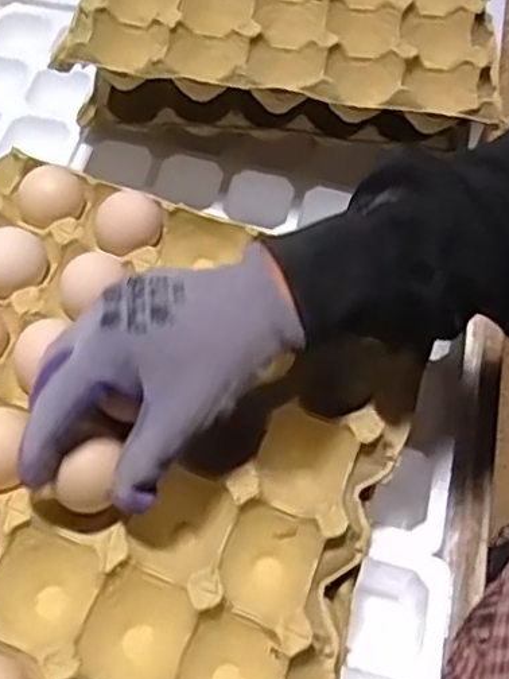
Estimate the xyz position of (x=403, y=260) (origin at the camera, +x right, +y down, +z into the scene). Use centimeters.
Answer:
(6.5, -3.5, 35.4)

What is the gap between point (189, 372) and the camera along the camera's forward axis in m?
0.36

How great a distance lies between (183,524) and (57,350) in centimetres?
12.8

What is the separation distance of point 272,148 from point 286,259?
268mm

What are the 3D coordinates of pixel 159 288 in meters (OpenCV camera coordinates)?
(-0.043, -0.024, 0.365)

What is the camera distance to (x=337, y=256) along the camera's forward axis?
0.35m

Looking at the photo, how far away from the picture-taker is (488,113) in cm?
48.9

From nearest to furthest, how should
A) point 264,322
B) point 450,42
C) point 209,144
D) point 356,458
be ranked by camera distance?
1. point 264,322
2. point 356,458
3. point 450,42
4. point 209,144

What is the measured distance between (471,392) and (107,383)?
341 mm

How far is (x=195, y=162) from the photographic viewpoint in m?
0.61

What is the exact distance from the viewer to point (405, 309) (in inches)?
14.40

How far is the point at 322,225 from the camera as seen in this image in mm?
373

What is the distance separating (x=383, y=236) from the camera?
35.3 cm

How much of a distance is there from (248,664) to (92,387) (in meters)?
0.16

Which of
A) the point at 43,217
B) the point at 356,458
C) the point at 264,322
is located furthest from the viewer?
the point at 43,217

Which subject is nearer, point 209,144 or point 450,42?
point 450,42

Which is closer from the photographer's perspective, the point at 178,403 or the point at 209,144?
the point at 178,403

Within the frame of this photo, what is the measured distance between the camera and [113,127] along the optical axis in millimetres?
604

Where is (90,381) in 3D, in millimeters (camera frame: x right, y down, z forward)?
(-71, 17, 356)

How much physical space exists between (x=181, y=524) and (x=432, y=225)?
0.694 ft

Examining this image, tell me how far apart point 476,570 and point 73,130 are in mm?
432

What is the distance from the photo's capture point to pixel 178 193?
0.63m

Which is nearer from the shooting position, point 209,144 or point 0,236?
point 0,236
